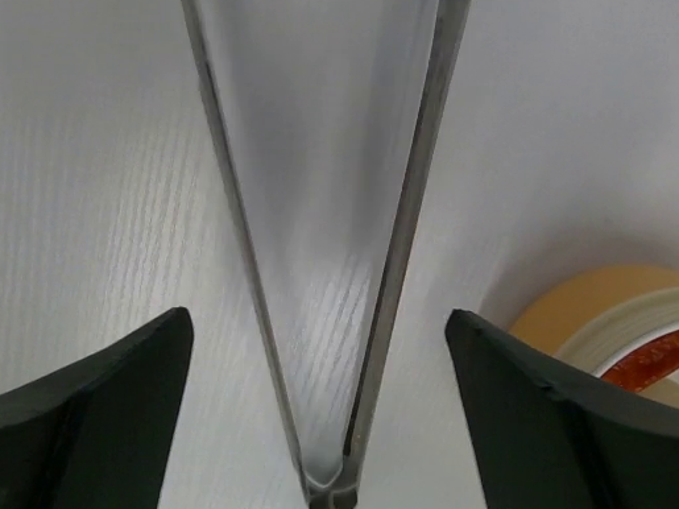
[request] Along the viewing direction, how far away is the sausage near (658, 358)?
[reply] 7.3 in.
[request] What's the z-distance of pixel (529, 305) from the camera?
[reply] 8.9 in.
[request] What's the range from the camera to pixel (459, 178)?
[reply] 8.2 in.
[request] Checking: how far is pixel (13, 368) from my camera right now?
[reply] 8.2 in.
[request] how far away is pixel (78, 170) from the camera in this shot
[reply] 7.5 in.
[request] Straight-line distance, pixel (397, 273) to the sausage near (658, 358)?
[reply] 3.9 in.
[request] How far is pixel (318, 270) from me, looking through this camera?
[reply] 8.3 in.
